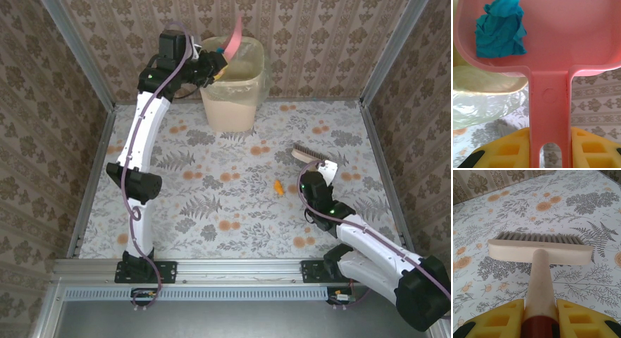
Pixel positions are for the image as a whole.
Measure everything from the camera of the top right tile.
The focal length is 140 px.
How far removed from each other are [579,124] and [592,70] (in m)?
0.69

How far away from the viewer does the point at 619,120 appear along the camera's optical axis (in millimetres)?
605

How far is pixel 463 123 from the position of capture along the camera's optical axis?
6.18 inches

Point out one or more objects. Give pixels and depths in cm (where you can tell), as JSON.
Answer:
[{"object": "clear plastic liner", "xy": [469, 105]}, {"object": "crumpled blue paper scrap", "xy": [499, 31], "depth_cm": 11.7}, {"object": "pink dustpan", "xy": [575, 34], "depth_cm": 11.7}]

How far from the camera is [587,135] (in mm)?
74

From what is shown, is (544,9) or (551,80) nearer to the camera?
(551,80)

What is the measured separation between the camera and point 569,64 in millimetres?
115

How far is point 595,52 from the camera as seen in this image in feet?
0.37

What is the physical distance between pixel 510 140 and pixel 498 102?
0.376 ft

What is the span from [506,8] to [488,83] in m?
0.10

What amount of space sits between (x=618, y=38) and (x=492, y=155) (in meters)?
0.12

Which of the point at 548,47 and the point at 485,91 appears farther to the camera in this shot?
the point at 485,91

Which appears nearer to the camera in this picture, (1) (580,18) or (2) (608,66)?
(2) (608,66)

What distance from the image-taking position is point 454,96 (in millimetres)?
136

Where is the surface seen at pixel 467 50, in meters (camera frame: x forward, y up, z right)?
(0.099, 0.024, -0.049)

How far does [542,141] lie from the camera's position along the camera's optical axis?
79mm

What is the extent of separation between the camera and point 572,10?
118 millimetres

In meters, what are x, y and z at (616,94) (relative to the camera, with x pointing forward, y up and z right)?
(0.624, -0.050, 0.383)
